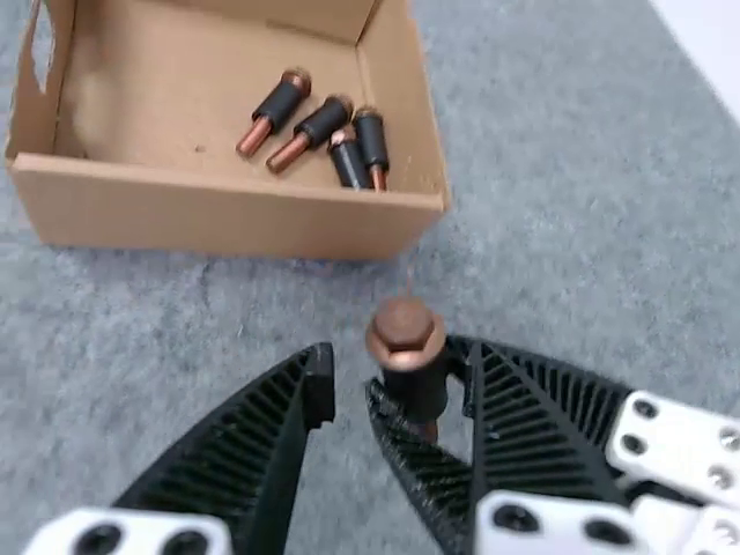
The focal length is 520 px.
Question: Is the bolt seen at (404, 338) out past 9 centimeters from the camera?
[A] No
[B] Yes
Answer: B

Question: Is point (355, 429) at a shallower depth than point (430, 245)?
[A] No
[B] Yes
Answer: B

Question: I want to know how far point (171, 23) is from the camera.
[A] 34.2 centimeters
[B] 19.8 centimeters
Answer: A

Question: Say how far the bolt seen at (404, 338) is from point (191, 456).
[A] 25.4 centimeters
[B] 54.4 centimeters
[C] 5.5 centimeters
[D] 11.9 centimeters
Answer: C

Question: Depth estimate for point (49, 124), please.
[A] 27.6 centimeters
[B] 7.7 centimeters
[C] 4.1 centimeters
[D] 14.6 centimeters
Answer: A

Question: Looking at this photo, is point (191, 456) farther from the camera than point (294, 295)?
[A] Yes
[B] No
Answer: B

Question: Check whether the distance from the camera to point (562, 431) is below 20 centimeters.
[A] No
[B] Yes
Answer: B

